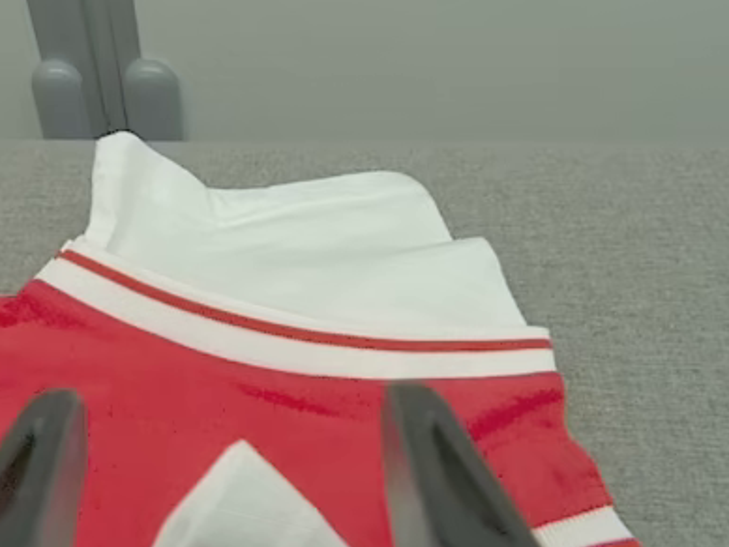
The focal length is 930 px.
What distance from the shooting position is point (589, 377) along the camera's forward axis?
0.292 meters

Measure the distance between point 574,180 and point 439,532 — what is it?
1.007ft

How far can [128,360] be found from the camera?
273 millimetres

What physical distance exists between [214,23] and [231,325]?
0.400 m

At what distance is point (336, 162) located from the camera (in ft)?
1.252

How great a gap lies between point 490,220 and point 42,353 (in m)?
0.168

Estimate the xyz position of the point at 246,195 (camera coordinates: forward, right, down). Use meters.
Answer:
(0.341, -0.043, -0.028)

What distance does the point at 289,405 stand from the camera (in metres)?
0.269

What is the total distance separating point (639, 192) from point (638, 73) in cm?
31.3

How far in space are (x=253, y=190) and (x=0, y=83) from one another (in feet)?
1.324

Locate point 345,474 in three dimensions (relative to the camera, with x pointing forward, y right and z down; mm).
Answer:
(252, -5, 55)

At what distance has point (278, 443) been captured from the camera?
258 millimetres

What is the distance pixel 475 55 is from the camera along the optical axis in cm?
64.9

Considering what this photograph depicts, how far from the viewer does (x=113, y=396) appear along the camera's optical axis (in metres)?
0.264

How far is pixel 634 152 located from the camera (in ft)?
1.326

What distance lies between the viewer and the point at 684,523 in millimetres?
257

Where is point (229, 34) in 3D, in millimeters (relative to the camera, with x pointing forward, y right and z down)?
(637, -92, -163)
